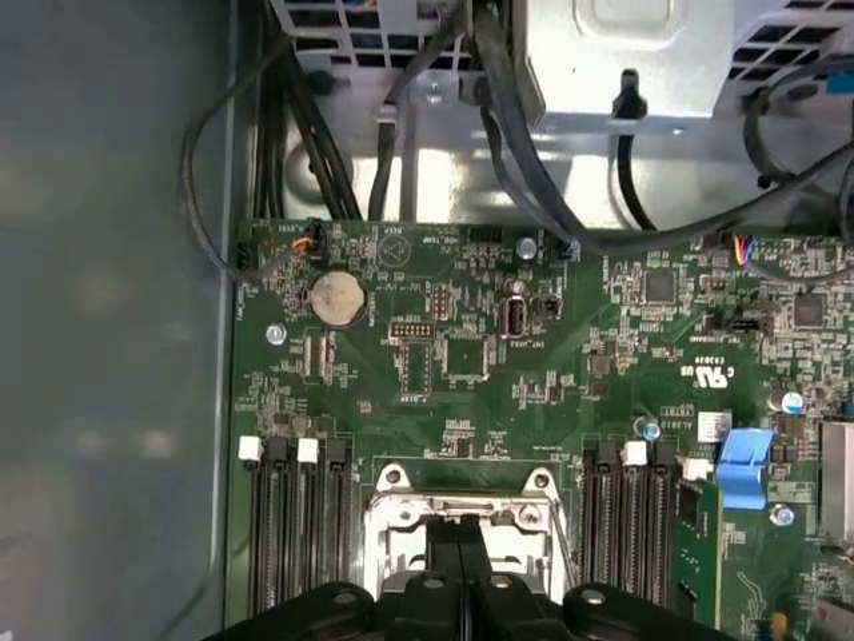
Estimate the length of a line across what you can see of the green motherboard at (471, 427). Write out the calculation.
Actual span ~ 22.5 cm
Edges: (230, 420), (820, 439)
Span in the image = sqrt((820 - 230)**2 + (439 - 420)**2) = 590 px
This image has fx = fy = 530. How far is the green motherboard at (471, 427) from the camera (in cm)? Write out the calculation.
Distance from the camera = focal length * actual span / span in the image = 530 * 22.5 / 590 = 20.2 cm
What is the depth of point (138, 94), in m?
0.14
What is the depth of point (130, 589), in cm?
13.9
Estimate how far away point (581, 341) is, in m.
0.20
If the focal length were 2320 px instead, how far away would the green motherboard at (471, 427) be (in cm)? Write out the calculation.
Distance from the camera = focal length * actual span / span in the image = 2320 * 22.5 / 590 = 88.5 cm
